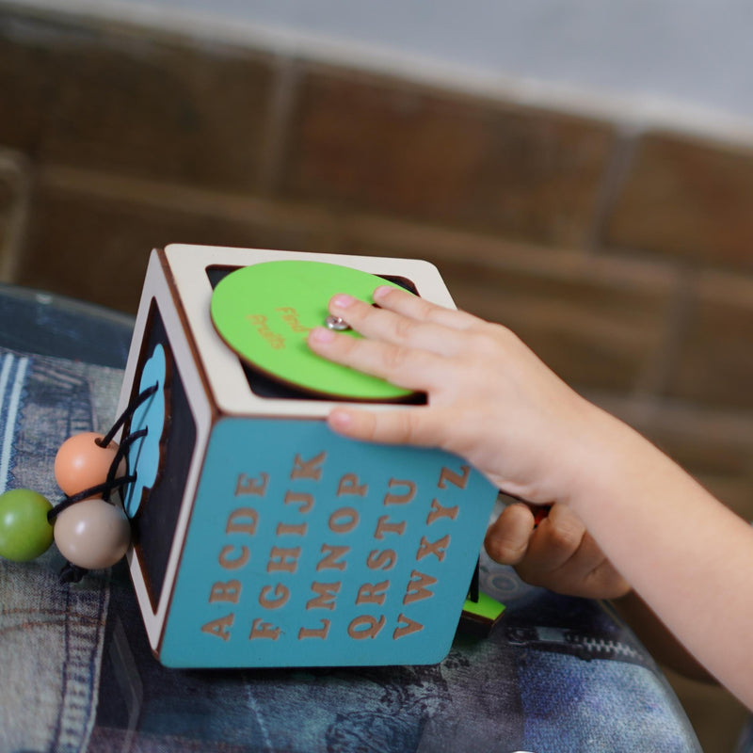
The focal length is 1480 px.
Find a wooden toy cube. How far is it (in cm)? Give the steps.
Position in the image: (281, 499)
Endpoints: (143, 290), (397, 663)
Apparent size = √((397 - 143)² + (663 - 290)²) = 451 px
True size ≈ 15.3 cm
Distance = focal length · true size / apparent size = 1480 · 15.3 / 451 = 50.2 cm
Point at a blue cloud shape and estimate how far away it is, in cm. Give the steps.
Position in the image: (153, 435)
Endpoints: (133, 516), (159, 344)
Apparent size = √((159 - 133)² + (516 - 344)²) = 174 px
True size ≈ 6.3 cm
Distance = focal length · true size / apparent size = 1480 · 6.3 / 174 = 53.6 cm
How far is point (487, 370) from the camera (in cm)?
51.1
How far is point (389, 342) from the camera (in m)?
0.513
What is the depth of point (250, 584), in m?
0.499
